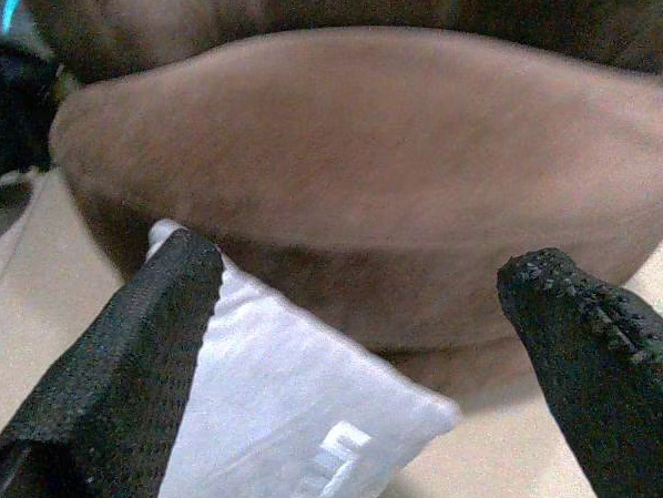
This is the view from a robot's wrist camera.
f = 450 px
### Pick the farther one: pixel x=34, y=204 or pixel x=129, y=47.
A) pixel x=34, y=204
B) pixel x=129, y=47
A

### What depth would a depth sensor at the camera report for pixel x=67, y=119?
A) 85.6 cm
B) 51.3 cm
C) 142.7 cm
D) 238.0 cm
B

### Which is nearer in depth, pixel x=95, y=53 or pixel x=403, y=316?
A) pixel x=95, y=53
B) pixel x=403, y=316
B

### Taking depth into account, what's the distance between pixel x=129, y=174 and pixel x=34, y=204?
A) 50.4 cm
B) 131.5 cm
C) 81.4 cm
C

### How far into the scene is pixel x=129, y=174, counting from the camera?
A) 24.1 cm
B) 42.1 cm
B

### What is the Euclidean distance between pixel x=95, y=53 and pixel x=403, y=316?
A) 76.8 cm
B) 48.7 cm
B

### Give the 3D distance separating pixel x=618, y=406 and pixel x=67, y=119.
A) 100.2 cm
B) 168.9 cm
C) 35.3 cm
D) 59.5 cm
D

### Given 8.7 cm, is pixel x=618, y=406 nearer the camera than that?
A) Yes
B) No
A

